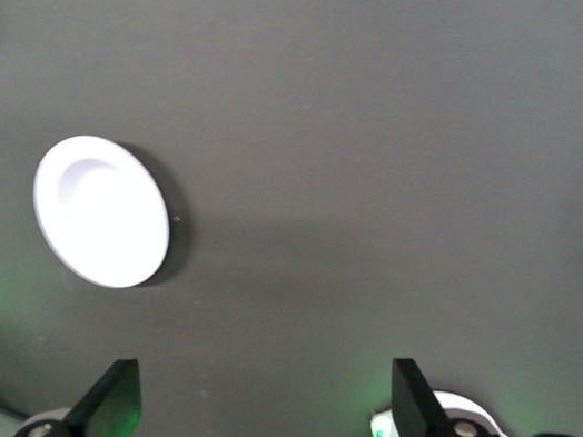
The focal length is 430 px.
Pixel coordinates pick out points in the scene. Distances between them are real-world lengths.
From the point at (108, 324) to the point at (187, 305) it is 167 mm.
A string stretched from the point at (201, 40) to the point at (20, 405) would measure 824 mm.
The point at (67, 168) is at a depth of 593 mm.
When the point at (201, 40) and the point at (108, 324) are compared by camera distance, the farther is the point at (108, 324).
